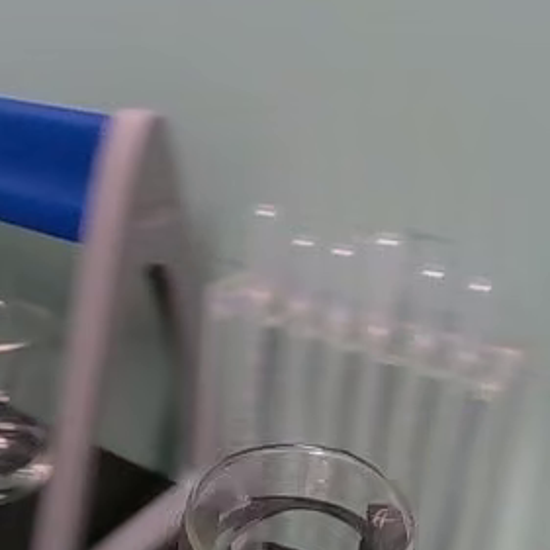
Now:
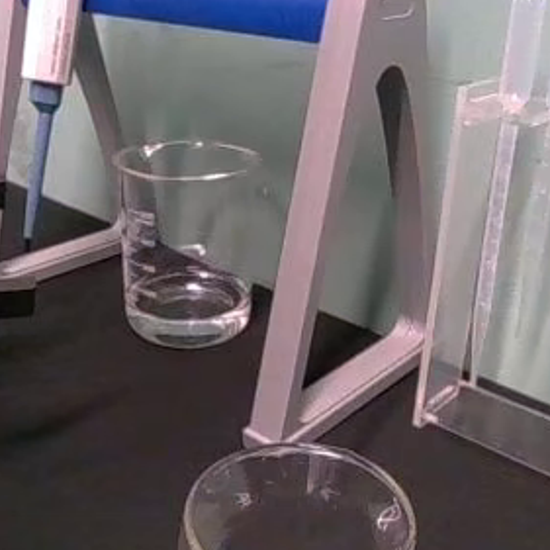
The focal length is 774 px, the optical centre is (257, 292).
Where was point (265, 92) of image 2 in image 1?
[63, 253]
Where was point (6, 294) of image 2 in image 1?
out of view
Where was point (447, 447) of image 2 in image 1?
out of view
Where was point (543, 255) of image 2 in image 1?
[304, 420]
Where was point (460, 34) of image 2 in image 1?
[228, 221]
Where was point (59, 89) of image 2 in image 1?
out of view
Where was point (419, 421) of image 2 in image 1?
out of view
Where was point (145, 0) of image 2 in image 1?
out of view
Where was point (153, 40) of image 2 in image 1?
out of view
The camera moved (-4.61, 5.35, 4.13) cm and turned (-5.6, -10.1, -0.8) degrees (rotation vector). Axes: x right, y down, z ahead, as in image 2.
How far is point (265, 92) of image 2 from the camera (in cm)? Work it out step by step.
Same point in image 1: (63, 253)
Lens distortion: small
Without the rotation = (63, 253) rotated by (5.6, 10.1, 0.8) degrees = (203, 177)
Parallax in y = 177 - 92 = 85 px
Pixels from centre = 177 - 292 = -115 px
Depth = (focal length · move down - pixels from centre · move ahead) / parallax = (774 · 5.35 - (-115) · 4.13) / 85 = (4140.9 - (-474.95)) / 85 = 4615.85 / 85 = 54.3 cm
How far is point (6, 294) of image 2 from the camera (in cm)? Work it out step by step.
Same point in image 1: out of view, so can't triangulate
Depth ≈ 33.6 cm
